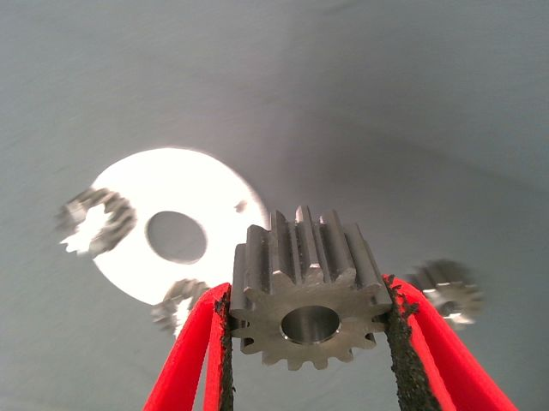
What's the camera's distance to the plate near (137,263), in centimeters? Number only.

26

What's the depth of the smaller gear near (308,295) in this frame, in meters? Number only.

0.08

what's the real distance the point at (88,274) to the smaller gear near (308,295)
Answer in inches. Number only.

10

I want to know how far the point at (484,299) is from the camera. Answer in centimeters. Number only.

27

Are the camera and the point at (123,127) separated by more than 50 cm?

no

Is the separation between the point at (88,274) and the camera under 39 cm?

yes

